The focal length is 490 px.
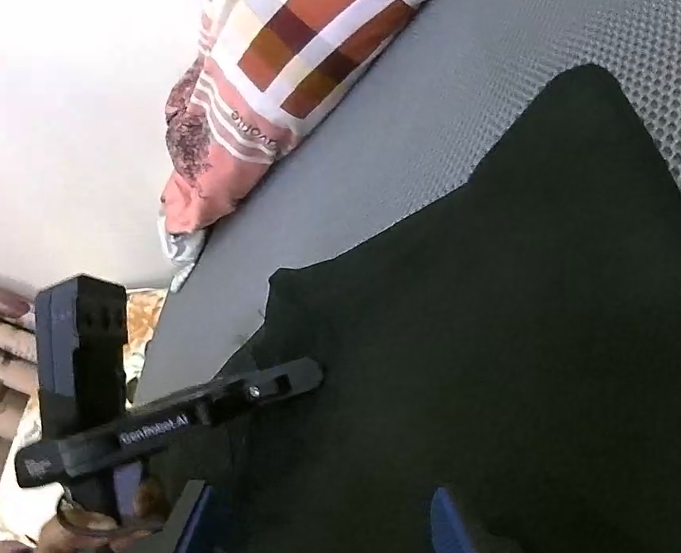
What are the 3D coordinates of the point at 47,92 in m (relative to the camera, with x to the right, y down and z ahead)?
(-0.503, -0.352, 0.709)

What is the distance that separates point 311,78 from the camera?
48.0 centimetres

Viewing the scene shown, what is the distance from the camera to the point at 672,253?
0.123 metres

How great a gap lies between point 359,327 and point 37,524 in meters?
0.899

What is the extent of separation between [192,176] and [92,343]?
19.61 inches

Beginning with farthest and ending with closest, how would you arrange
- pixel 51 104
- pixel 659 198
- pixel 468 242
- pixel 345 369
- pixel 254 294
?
pixel 51 104 > pixel 254 294 > pixel 345 369 > pixel 468 242 > pixel 659 198

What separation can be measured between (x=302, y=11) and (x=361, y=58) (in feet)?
0.256

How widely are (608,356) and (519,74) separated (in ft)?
0.630

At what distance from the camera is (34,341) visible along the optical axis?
1.152 m

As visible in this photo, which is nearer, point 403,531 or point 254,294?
point 403,531

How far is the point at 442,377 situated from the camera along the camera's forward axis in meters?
0.182

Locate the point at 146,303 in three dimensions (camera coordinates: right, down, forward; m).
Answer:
(-0.430, 0.049, 1.021)

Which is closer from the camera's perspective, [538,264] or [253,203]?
[538,264]

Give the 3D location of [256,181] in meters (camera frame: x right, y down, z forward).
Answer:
(-0.110, -0.130, 0.639)

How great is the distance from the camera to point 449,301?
0.199m

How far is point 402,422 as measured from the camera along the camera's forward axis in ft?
0.618

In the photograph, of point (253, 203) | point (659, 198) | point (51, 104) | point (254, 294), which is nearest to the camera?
point (659, 198)

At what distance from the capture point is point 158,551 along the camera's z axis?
8.0 cm

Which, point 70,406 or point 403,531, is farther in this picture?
point 70,406

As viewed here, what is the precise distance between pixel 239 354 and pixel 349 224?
5.60 inches

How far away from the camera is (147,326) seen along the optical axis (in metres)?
0.965

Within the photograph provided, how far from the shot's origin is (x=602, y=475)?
0.361 ft

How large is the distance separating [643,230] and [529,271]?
46 mm
